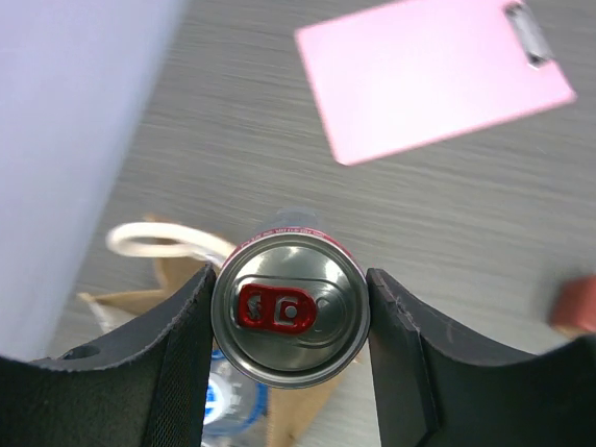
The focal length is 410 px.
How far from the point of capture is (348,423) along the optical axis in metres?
0.432

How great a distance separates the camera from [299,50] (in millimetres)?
571

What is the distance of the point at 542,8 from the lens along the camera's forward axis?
0.549 m

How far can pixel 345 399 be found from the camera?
43.9cm

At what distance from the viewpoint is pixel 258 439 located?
1.033 feet

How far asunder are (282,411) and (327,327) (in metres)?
0.228

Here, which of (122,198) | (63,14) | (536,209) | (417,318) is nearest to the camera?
(417,318)

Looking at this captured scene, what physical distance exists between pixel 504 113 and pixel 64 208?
55.6 cm

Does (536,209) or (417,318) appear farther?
(536,209)

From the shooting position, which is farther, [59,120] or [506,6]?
[506,6]

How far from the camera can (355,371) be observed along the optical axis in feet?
1.464

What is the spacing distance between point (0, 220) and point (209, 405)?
1.036ft

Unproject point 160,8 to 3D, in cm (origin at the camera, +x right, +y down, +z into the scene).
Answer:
(-19.4, -30.5, 58.3)

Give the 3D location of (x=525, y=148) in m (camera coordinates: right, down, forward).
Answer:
(0.280, -0.092, 0.495)

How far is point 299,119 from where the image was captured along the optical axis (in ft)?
1.772

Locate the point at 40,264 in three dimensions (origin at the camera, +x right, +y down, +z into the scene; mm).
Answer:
(-300, 47, 477)

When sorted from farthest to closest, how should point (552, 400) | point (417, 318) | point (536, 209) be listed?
point (536, 209) → point (417, 318) → point (552, 400)

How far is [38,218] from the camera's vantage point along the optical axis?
18.12 inches

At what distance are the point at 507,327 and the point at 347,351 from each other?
0.385 m

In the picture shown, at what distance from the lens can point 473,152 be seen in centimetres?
50.1

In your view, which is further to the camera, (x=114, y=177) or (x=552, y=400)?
(x=114, y=177)

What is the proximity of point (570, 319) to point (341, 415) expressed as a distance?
253 millimetres

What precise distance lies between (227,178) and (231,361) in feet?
1.366
